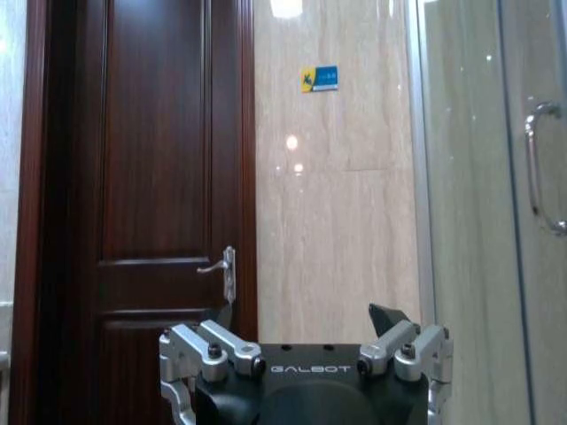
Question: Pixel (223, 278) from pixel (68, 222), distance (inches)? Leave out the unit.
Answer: 24.6

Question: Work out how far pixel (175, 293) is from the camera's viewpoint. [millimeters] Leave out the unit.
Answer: 1044

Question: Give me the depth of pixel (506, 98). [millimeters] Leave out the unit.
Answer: 513

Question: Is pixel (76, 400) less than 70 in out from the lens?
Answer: yes

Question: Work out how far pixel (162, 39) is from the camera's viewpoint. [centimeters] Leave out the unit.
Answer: 111.8

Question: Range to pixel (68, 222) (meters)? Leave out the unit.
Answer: 1.086

